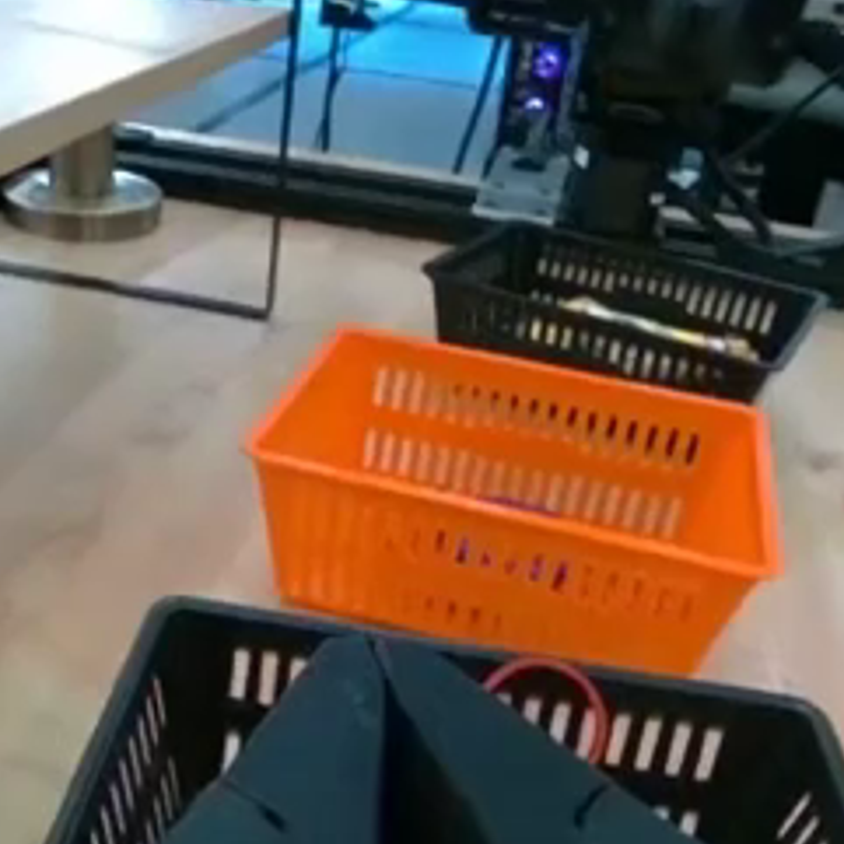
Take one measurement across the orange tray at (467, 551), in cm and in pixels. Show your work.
Real span: about 15.2 cm
Edges: (245, 449), (780, 558)
Apparent span = sqrt((780 - 245)^2 + (558 - 449)^2) = 546 px
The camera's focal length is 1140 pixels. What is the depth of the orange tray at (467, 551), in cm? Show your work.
Distance = focal length * real span / apparent span = 1140 * 15.2 / 546 = 31.7 cm
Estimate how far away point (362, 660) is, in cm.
9.9
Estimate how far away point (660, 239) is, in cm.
69.4
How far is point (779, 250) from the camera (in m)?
0.68
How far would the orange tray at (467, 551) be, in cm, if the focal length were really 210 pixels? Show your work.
Distance = focal length * real span / apparent span = 210 * 15.2 / 546 = 5.8 cm
